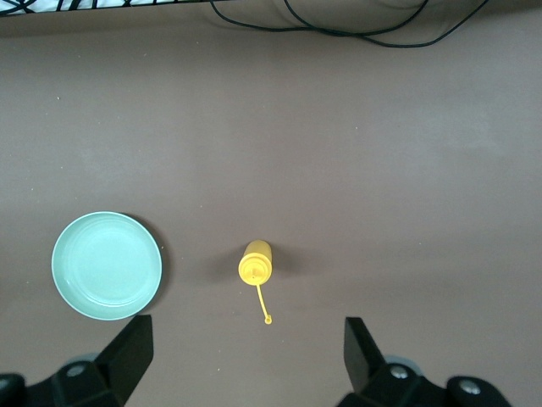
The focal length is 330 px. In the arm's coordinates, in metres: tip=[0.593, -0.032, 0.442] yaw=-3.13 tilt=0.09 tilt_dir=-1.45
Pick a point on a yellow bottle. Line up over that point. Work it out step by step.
Yellow bottle: at (255, 261)
Spot straight below the gripper: (267, 231)
Gap right in the image ≈ -0.015 m
Gap up in the image ≈ -0.027 m
Image right, in the arm's axes = (cos(yaw), sin(yaw)) = (cos(-3.13), sin(-3.13)) = (-1.000, -0.012)
Image up, in the arm's axes = (-sin(yaw), cos(yaw)) = (0.012, -1.000)
Move = gap right × image right + gap up × image up = -0.015 × (-1.000, -0.012) + (-0.027) × (0.012, -1.000) = (0.015, 0.027) m
Goal = tip + move = (0.593, -0.032) + (0.015, 0.027) = (0.608, -0.005) m
Distance to move = √(0.015² + 0.027²) = 0.031 m
Lined up before the move (within 0.02 m)? 0.031 ≥ 0.02, so no
